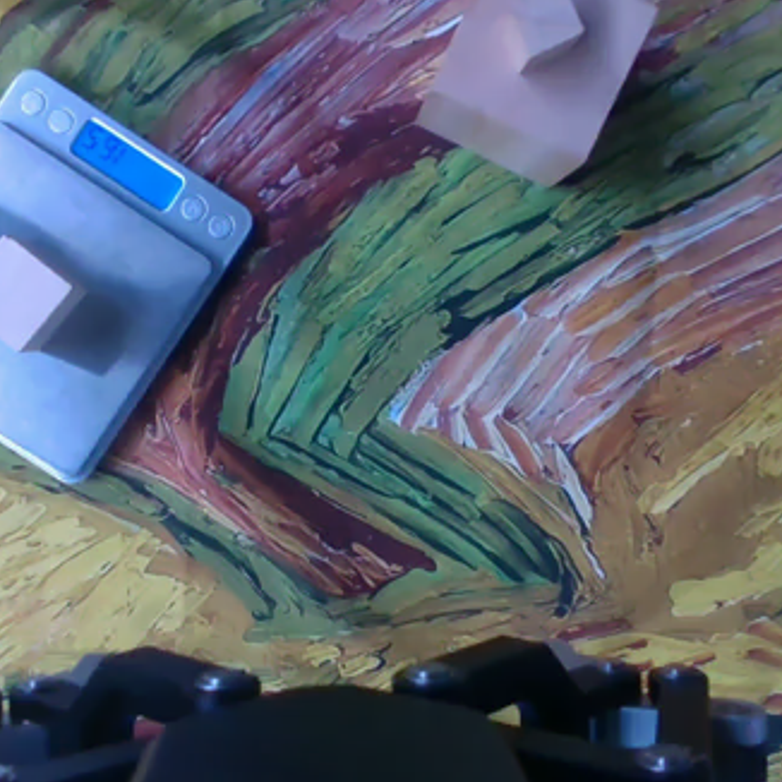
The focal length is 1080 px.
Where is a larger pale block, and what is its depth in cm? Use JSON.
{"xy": [526, 116], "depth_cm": 36.5}
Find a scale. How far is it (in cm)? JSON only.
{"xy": [75, 243], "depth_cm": 40.8}
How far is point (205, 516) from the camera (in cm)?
42.0
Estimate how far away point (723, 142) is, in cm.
42.5
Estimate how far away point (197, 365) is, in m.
0.421
